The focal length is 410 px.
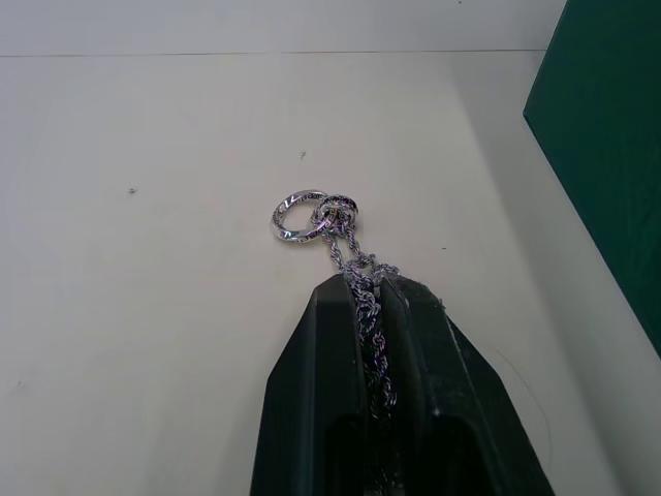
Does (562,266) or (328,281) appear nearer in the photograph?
(328,281)

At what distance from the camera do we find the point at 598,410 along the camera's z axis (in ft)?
0.288

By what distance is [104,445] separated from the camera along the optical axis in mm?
89

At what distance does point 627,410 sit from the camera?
0.088 metres

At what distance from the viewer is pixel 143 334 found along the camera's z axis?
10.4cm

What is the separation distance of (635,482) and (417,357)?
0.185 feet

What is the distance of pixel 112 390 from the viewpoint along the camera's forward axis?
0.095 metres

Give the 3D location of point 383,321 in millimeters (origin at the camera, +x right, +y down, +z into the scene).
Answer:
(11, 16, 85)

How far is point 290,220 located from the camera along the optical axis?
0.405 feet

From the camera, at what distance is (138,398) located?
3.69 inches

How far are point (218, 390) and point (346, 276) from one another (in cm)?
4.0

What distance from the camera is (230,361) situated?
9.9cm

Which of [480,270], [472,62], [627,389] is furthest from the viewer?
[472,62]

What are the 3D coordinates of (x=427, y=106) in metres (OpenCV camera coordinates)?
(0.039, -0.057, 0.164)

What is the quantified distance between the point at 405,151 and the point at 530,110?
49 mm

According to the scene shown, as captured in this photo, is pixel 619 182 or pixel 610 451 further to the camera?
pixel 619 182

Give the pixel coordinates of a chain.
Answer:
(351,271)

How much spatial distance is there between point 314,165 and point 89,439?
0.325ft
